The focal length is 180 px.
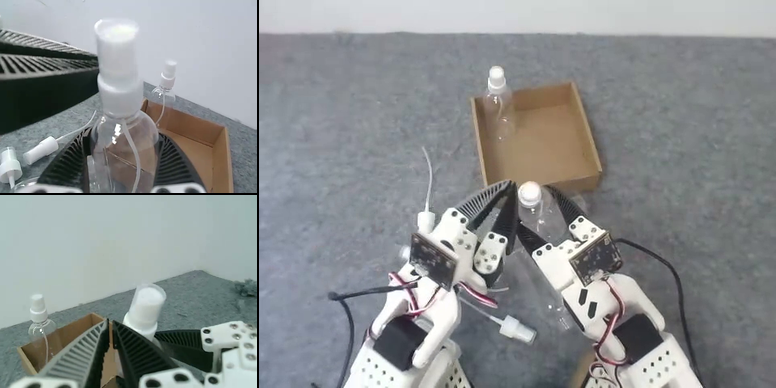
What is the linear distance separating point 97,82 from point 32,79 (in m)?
0.031

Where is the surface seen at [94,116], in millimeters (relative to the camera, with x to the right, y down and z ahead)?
(-76, 38, 362)

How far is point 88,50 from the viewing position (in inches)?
25.82

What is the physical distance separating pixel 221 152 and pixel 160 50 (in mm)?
309

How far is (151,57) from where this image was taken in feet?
1.705

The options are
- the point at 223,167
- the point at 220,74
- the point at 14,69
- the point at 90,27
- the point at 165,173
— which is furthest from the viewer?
the point at 90,27

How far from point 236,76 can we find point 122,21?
33.9cm

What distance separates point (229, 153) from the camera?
0.256 meters

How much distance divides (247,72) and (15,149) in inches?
18.16

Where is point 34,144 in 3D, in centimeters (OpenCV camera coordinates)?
(-15.0, 7.2, 27.8)

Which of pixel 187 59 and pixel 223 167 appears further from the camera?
pixel 187 59

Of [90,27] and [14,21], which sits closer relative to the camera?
[90,27]

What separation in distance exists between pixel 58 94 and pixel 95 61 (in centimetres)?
3.4

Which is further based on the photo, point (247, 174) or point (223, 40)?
point (223, 40)

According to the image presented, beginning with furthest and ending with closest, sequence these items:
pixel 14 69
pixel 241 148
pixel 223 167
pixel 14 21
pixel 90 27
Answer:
pixel 14 21 → pixel 90 27 → pixel 241 148 → pixel 223 167 → pixel 14 69

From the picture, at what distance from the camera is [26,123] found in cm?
6.5

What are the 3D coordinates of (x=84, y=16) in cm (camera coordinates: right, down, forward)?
(-15.9, -26.8, 60.9)

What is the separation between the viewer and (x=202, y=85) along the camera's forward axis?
46.3 cm

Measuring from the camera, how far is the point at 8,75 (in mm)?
58

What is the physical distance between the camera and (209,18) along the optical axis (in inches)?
15.91

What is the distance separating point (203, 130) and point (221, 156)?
62 millimetres

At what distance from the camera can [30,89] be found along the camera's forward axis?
0.062 m

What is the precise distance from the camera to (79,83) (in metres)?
0.077
